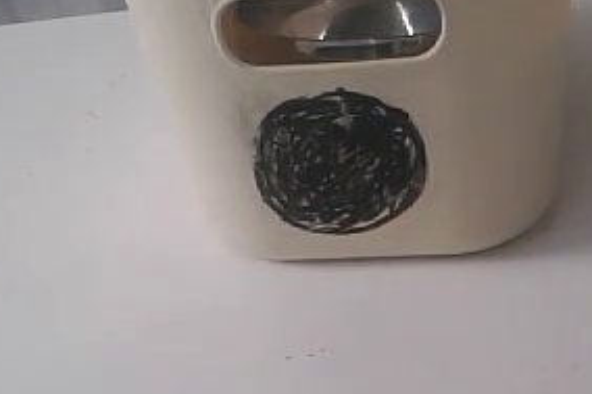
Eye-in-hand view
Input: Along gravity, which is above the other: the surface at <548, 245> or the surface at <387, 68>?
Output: surface at <387, 68>
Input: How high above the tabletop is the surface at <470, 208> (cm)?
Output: 2.6
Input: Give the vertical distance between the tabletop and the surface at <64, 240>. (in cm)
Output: 0.0
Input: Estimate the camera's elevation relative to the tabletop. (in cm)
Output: 24.0
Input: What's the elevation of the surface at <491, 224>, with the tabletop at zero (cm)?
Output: 1.6
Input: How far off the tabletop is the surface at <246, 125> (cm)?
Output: 7.1
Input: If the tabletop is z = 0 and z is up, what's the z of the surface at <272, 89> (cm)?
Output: 8.5
